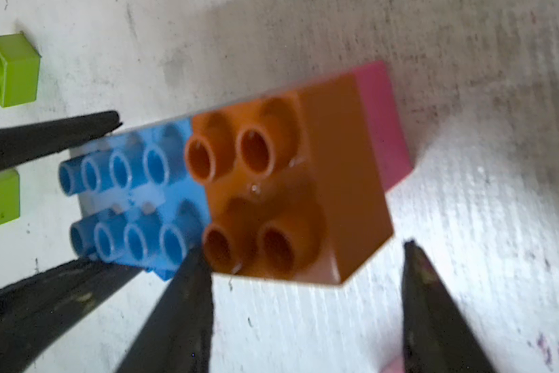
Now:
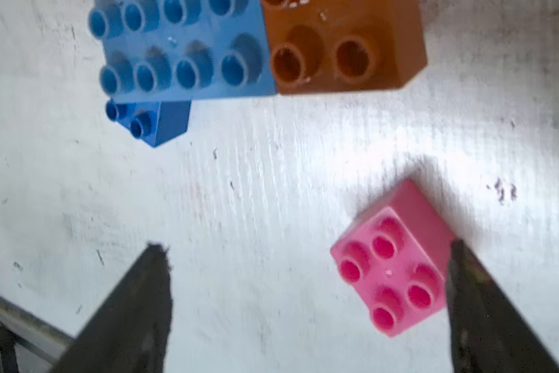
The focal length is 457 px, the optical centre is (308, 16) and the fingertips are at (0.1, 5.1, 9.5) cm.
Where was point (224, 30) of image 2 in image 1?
[167, 195]
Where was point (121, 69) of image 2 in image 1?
[86, 228]
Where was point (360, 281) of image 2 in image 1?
out of view
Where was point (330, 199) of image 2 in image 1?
[350, 346]
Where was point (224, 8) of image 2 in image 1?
[160, 176]
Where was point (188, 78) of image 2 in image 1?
[137, 248]
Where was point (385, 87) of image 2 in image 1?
[324, 282]
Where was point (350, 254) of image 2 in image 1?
out of view
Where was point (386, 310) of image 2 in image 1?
out of view
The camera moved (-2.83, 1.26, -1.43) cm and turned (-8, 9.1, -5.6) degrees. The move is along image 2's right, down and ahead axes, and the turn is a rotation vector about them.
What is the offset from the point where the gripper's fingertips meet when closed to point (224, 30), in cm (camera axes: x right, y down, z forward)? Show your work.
Match in image 1: (167, 195)
Lens distortion: small
With the camera's turn undone = (167, 195) rotated by (8, -9.1, 5.6) degrees = (76, 116)
Shift in x = 76 − 224 = -148 px
Pixels from centre = 76 − 308 = -232 px
Depth = (focal length × move right − pixels from centre × move ahead) ÷ shift = (457 × (-2.83) − (-232) × (-1.43)) ÷ (-148) = (-1293.31 − 331.76) ÷ (-148) = -1625.07 ÷ (-148) = 11.0 cm
Right of the camera = (x − centre x) × depth ÷ focal length = (224 − 308) × 11.0 ÷ 457 = -2.0 cm
Down from the camera = (y − centre y) × depth ÷ focal length = (30 − 16) × 11.0 ÷ 457 = 0.3 cm
From the fingertips = (right, down, depth) − fingertips = (-2.0, 0.3, 11.0) − (0.1, 5.1, 9.5) = (-2.1, -4.8, 1.5) cm
Is that point where the fingertips would close? no
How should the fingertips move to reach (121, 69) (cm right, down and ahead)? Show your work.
Match in image 1: (86, 228)
Lens distortion: small
With the camera's turn undone = (86, 228) rotated by (8, -9.1, 5.6) degrees = (-15, 144)
Shift in x = -15 − 121 = -136 px
Pixels from centre = -15 − 308 = -323 px
Depth = (focal length × move right − pixels from centre × move ahead) ÷ shift = (457 × (-2.83) − (-323) × (-1.43)) ÷ (-136) = (-1293.31 − 461.89) ÷ (-136) = -1755.2 ÷ (-136) = 12.9 cm
Right of the camera = (x − centre x) × depth ÷ focal length = (121 − 308) × 12.9 ÷ 457 = -5.3 cm
Down from the camera = (y − centre y) × depth ÷ focal length = (69 − 16) × 12.9 ÷ 457 = 1.5 cm
From the fingertips = (right, down, depth) − fingertips = (-5.3, 1.5, 12.9) − (0.1, 5.1, 9.5) = (-5.4, -3.6, 3.4) cm
Is that point where the fingertips would close? no
